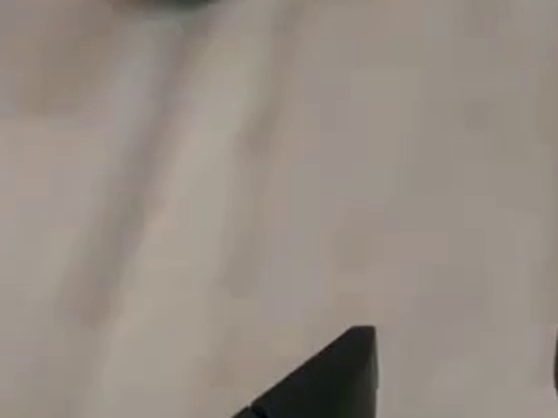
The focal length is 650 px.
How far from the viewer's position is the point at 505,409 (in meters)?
0.258

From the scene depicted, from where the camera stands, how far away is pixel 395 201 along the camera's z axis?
1.013 feet

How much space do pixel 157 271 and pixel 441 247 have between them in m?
0.131

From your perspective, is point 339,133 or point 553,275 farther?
point 339,133

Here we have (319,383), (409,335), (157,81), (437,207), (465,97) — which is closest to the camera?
(319,383)

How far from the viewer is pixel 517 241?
0.290 m

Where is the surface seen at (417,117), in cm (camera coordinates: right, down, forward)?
(7.1, -4.7, 32.8)

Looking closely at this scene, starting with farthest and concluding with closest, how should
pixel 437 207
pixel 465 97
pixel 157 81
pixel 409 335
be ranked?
pixel 157 81 > pixel 465 97 > pixel 437 207 > pixel 409 335

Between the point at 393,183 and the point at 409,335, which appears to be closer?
the point at 409,335

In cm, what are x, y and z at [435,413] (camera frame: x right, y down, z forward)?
(6.5, 8.6, 26.2)

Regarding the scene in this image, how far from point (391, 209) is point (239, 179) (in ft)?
0.247

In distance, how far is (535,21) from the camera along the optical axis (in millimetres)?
345

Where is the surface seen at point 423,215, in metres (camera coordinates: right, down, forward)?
(0.069, 0.003, 0.303)

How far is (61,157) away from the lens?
34.5cm

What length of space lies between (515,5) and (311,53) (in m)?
0.118

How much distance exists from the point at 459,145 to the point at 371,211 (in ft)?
0.187

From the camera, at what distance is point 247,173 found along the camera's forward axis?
0.327 m

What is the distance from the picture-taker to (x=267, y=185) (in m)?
0.323

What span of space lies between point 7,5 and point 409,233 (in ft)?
0.847

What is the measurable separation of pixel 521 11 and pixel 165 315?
0.247 metres

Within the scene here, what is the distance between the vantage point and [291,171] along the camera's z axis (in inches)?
12.77

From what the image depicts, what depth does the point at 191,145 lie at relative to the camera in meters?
0.338

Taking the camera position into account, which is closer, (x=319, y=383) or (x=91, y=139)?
(x=319, y=383)
